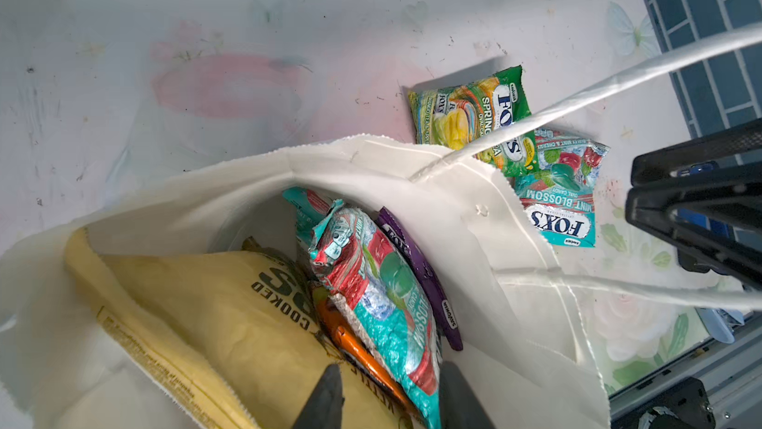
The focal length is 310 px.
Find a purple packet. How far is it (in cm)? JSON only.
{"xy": [387, 222], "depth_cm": 23.0}
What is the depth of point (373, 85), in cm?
40.9
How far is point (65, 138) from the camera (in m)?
0.339
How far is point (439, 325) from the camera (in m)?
0.261
